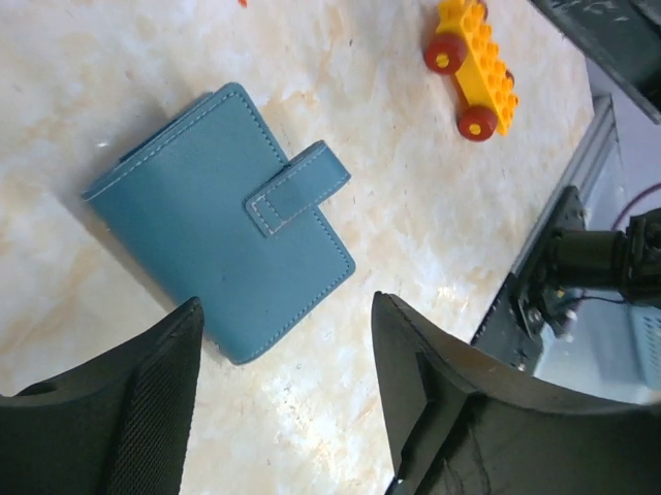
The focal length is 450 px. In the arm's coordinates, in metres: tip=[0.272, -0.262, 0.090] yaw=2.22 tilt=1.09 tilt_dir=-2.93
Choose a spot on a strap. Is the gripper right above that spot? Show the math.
Strap: at (298, 186)
Going straight down, the gripper lands at: (219, 298)
Offset right in the image ≈ 0.027 m
Offset up in the image ≈ 0.049 m
Image right, in the arm's axes = (cos(yaw), sin(yaw)) = (cos(2.22), sin(2.22)) = (-0.605, 0.797)
Image up, in the arm's axes = (-sin(yaw), cos(yaw)) = (-0.797, -0.605)
Move = offset right × image right + offset up × image up = 0.027 × (-0.605, 0.797) + 0.049 × (-0.797, -0.605) = (-0.055, -0.008) m
Target = tip + move = (0.272, -0.262) + (-0.055, -0.008) = (0.217, -0.270) m
Length of the move = √((-0.055)² + (-0.008)²) = 0.056 m
Lined up (within 0.02 m)? 0.056 ≥ 0.02, so no
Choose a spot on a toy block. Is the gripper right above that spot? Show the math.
Toy block: at (472, 67)
Going straight down, the gripper lands at: (219, 298)
Offset right in the image ≈ 0.203 m
Offset up in the image ≈ 0.161 m
Image right, in the arm's axes = (cos(yaw), sin(yaw)) = (cos(2.22), sin(2.22)) = (-0.605, 0.797)
Image up, in the arm's axes = (-sin(yaw), cos(yaw)) = (-0.797, -0.605)
Move = offset right × image right + offset up × image up = 0.203 × (-0.605, 0.797) + 0.161 × (-0.797, -0.605) = (-0.251, 0.064) m
Target = tip + move = (0.272, -0.262) + (-0.251, 0.064) = (0.021, -0.198) m
Length of the move = √((-0.251)² + 0.064²) = 0.259 m
Lined up (within 0.02 m)? 0.259 ≥ 0.02, so no
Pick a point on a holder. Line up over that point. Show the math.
Holder: at (221, 222)
Going straight down, the gripper lands at: (219, 298)
Offset right in the image ≈ -0.004 m
Offset up in the image ≈ 0.032 m
Image right, in the arm's axes = (cos(yaw), sin(yaw)) = (cos(2.22), sin(2.22)) = (-0.605, 0.797)
Image up, in the arm's axes = (-sin(yaw), cos(yaw)) = (-0.797, -0.605)
Move = offset right × image right + offset up × image up = -0.004 × (-0.605, 0.797) + 0.032 × (-0.797, -0.605) = (-0.023, -0.023) m
Target = tip + move = (0.272, -0.262) + (-0.023, -0.023) = (0.249, -0.285) m
Length of the move = √((-0.023)² + (-0.023)²) = 0.033 m
Lined up to begin with (within 0.02 m)? 0.033 ≥ 0.02, so no
